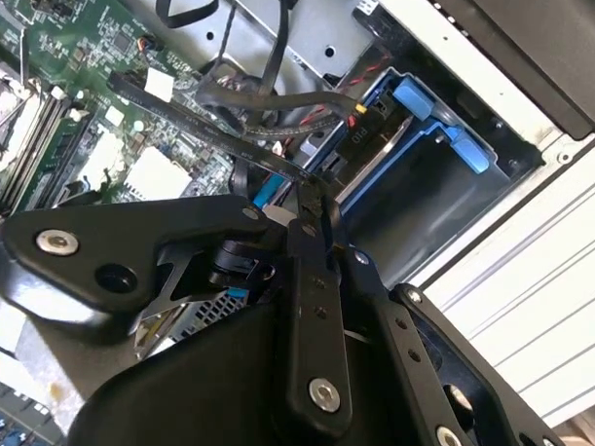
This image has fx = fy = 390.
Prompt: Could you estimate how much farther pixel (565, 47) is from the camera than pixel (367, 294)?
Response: Approximately 2.4 cm.

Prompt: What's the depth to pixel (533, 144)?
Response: Approximately 14.0 cm.

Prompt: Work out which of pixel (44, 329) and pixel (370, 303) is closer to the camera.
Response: Pixel (44, 329).

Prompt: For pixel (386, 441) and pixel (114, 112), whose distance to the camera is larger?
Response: Pixel (114, 112).

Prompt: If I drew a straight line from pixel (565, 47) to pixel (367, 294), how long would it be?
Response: Approximately 10.8 cm.

